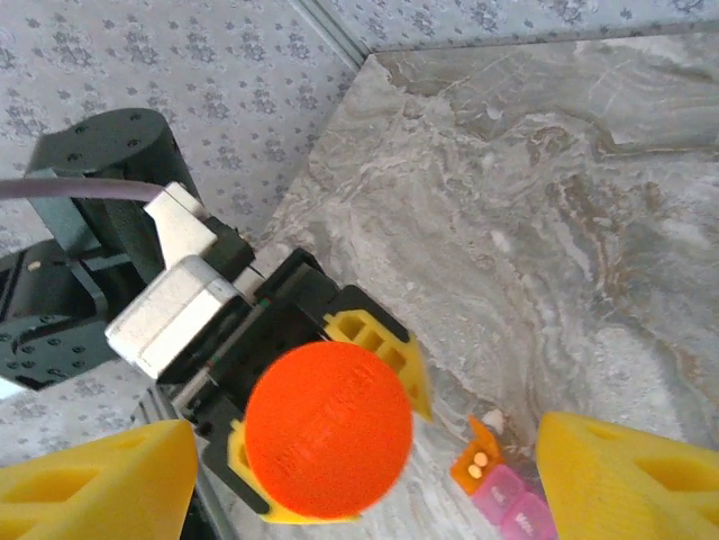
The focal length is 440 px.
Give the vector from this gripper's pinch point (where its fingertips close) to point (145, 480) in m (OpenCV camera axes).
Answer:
(-0.037, 0.000, -0.020)

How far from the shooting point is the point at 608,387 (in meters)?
0.342

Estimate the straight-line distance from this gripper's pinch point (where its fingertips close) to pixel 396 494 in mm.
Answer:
373

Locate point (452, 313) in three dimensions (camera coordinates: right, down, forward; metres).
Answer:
(0.096, 0.045, 0.461)

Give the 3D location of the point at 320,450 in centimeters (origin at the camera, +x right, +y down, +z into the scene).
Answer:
(-1.1, 5.1, 12.5)

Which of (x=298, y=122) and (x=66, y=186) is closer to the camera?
(x=66, y=186)

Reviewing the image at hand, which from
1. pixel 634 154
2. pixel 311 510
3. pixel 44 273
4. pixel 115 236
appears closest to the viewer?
pixel 311 510

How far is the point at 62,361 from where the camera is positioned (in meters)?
0.247

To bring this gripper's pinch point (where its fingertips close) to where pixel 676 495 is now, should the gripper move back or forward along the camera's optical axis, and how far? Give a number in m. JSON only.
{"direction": "back", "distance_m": 0.034}

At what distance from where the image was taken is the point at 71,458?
7.3 centimetres

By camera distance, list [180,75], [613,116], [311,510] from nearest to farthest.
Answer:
[311,510]
[613,116]
[180,75]

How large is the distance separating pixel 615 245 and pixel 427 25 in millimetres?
456

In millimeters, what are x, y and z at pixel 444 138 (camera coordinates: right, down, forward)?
(109, -172, 575)

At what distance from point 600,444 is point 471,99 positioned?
56.8 cm

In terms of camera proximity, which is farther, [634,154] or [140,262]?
[634,154]

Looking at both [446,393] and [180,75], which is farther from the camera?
[180,75]

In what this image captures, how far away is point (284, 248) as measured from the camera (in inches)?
28.05

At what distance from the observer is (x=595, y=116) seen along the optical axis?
1.457 feet

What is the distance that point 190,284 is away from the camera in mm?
148

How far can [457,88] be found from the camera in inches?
23.57

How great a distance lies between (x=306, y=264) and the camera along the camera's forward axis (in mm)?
224

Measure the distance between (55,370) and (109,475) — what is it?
0.753ft

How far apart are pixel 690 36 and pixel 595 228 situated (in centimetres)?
20.9

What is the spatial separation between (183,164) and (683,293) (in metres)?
0.364

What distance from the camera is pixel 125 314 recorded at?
0.148 meters

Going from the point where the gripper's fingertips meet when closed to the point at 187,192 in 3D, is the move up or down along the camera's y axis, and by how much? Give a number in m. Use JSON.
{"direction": "up", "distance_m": 0.065}

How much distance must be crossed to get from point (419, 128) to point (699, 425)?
0.464m
